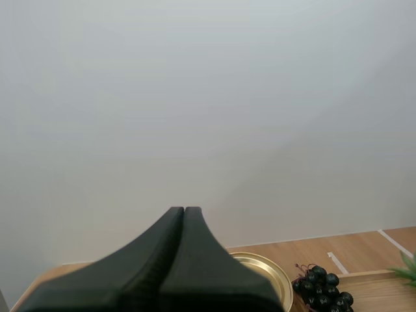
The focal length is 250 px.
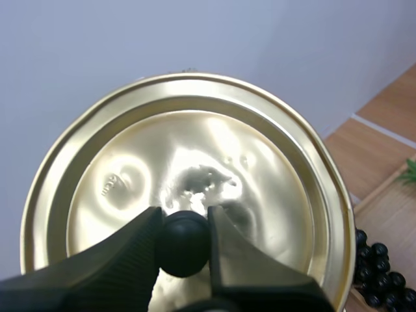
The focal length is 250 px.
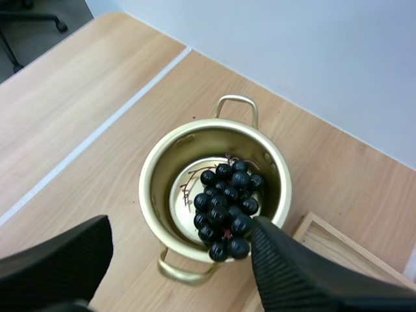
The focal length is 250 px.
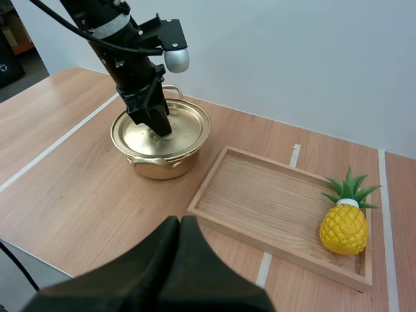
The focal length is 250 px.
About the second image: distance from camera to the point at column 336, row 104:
54.2 cm.
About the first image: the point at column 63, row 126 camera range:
50.7 cm.
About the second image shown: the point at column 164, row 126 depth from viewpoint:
15.9 cm.
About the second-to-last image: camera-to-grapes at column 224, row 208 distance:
25.8 cm.
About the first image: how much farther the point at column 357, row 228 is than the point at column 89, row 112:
13.4 cm.
